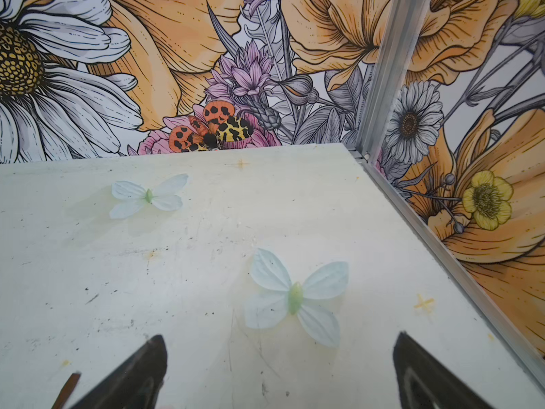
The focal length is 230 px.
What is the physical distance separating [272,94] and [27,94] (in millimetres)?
361

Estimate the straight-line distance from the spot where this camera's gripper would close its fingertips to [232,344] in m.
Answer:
0.11

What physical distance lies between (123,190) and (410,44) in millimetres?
468

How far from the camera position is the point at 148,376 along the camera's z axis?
0.08m

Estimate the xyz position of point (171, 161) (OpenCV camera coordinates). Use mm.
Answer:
(-169, -66, 391)

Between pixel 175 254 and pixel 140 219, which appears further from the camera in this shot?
pixel 140 219

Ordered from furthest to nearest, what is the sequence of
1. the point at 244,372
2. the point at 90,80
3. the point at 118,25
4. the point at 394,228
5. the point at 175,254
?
the point at 90,80 → the point at 118,25 → the point at 394,228 → the point at 175,254 → the point at 244,372

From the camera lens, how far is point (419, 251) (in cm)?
26.0

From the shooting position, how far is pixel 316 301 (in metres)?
0.21

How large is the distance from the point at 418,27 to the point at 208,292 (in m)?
0.43

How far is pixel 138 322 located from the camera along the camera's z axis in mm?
198

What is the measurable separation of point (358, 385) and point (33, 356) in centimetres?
25.1

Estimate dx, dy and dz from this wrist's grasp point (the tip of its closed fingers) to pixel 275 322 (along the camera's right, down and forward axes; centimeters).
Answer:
(-0.1, 4.3, 10.5)

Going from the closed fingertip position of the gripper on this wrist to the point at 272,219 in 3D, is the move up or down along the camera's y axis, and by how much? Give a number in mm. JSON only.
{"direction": "up", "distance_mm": 35}

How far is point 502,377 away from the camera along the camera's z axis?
17.2cm

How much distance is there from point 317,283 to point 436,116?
28.2 cm

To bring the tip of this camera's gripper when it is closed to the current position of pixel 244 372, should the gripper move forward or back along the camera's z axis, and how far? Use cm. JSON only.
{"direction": "forward", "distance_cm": 7.7}

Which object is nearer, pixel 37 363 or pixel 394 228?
pixel 37 363

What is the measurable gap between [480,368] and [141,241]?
34.2 cm

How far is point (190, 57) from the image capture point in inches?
14.16

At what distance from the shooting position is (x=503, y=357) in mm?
182

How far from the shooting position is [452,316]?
20.5 centimetres

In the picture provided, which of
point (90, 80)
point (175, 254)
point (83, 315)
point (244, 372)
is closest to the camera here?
point (244, 372)

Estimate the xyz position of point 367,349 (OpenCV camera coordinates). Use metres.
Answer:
(0.078, 0.111, 0.182)

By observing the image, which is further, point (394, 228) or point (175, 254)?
point (394, 228)

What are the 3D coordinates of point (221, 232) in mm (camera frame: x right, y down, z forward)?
(-61, 32, 276)

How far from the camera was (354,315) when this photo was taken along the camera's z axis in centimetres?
20.4
